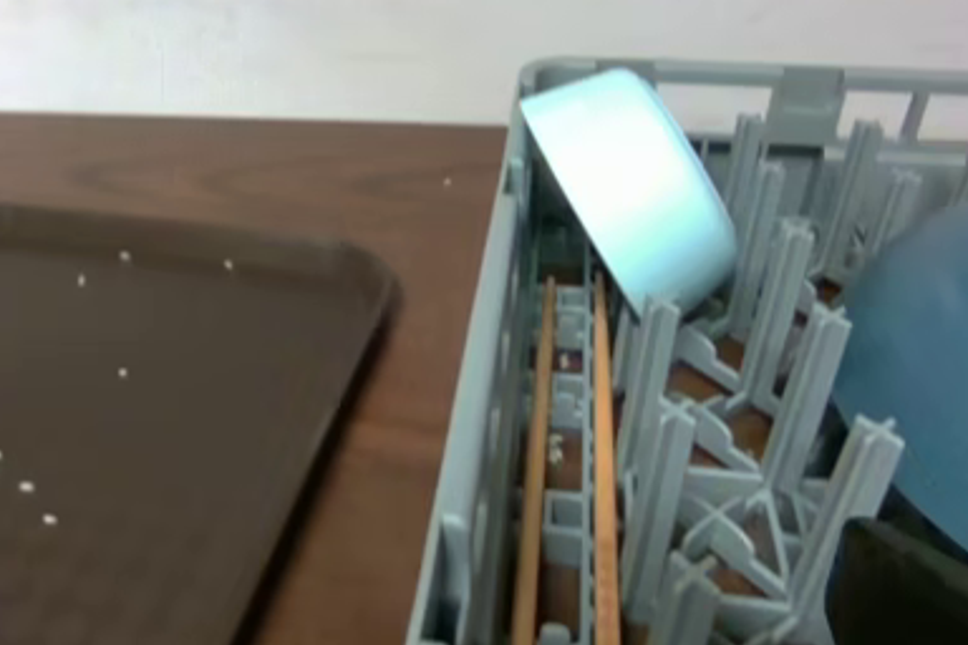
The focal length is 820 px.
What lateral offset do the fingertips have to make up to be aligned with the brown tray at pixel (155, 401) in millimeters? Roughly is fine. Use a full sentence. Relative to the jaws, the side-to-side position of the brown tray is 117 millimeters left.
How far should the end effector advance along its axis to be level with the brown tray in millimeters? Roughly is fine. Use a full sentence. The fingertips would come level with the brown tray after a forward move of 238 millimeters.
